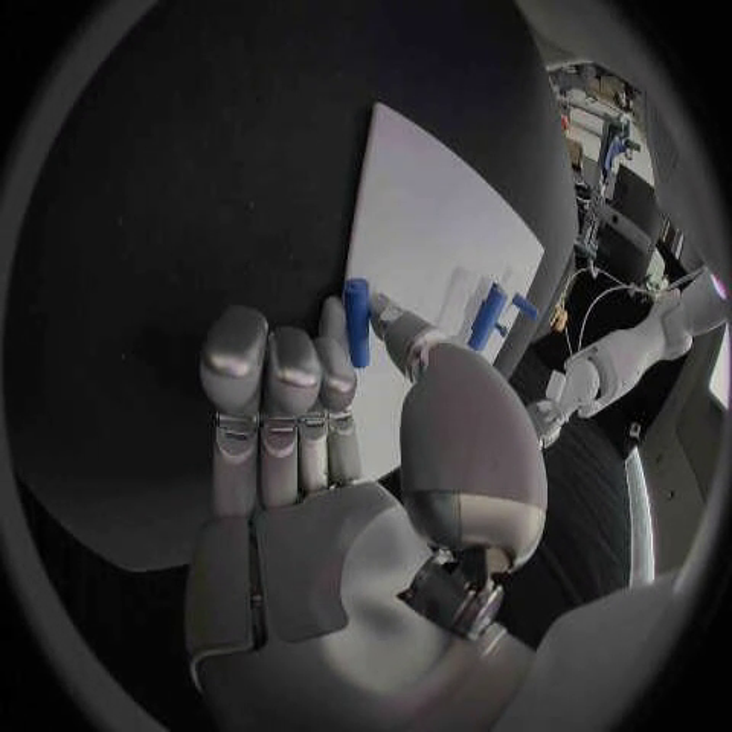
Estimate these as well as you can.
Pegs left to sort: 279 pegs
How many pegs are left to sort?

279 pegs

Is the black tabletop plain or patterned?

Plain

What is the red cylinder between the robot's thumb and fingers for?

The cylinder there is blue, not red; its purpose isn't clear.

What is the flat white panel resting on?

A black tabletop

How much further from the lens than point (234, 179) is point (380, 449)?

~21.3 cm.

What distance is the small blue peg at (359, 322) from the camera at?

~11.8 cm.

